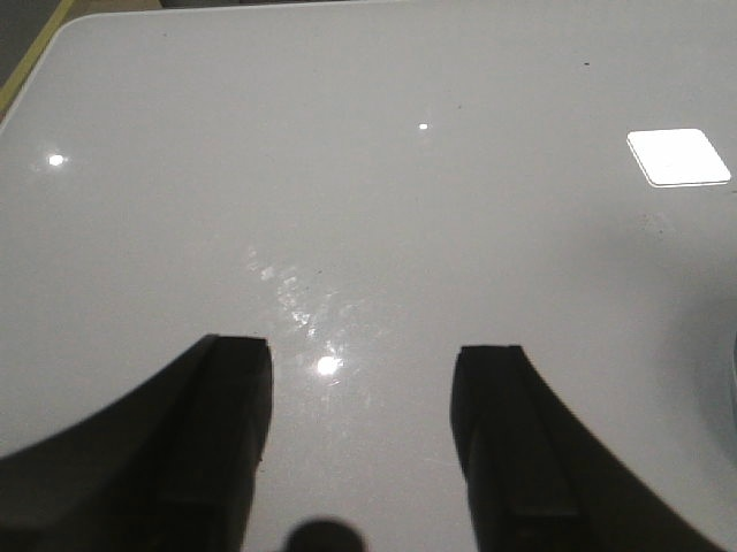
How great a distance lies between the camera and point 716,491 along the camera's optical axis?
0.327m

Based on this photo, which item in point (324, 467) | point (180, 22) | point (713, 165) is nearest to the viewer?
point (324, 467)

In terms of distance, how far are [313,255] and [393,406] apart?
0.144m

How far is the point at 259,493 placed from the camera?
333mm

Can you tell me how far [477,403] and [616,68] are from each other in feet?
2.051

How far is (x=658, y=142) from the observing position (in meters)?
0.535

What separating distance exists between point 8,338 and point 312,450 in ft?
0.796

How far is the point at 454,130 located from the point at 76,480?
1.723 feet

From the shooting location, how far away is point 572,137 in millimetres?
545

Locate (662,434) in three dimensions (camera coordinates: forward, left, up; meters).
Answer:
(0.350, -0.180, -0.113)

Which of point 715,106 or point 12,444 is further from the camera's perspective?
point 715,106

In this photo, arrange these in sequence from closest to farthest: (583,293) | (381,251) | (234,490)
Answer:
(234,490)
(583,293)
(381,251)

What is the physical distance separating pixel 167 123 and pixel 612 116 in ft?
1.467

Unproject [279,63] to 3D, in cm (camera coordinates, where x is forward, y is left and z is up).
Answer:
(65.0, 10.4, 21.5)

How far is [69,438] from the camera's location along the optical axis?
7.6 cm

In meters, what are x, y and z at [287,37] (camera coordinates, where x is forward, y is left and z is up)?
(0.690, 0.100, 0.259)

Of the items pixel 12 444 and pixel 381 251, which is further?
pixel 381 251

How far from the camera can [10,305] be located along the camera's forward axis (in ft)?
1.419

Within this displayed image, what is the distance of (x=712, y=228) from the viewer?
0.461m

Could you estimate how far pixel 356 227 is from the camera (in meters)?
0.475

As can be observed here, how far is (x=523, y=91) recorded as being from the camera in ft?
1.963

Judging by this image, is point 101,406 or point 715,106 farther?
point 715,106

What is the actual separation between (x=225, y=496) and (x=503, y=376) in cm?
5.2
